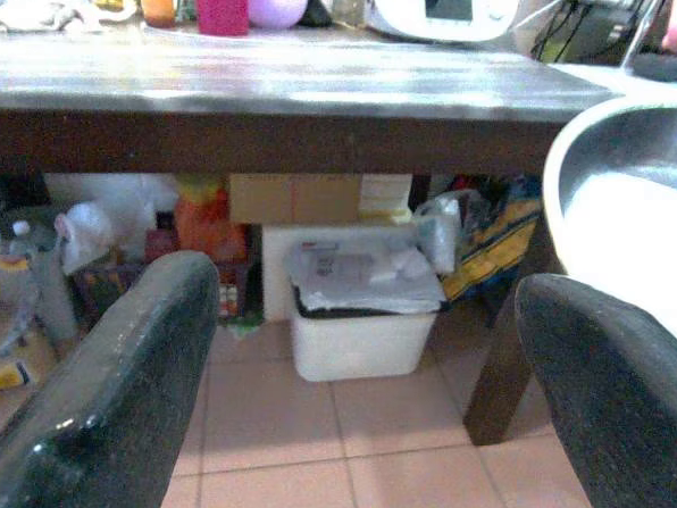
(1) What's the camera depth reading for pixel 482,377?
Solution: 91.3 cm.
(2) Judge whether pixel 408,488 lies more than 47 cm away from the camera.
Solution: Yes.
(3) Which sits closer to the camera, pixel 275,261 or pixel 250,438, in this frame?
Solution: Pixel 250,438.
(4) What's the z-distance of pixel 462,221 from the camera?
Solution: 113.4 cm.
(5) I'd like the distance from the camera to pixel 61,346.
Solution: 109.3 cm.
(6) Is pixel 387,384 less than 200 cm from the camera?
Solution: Yes.
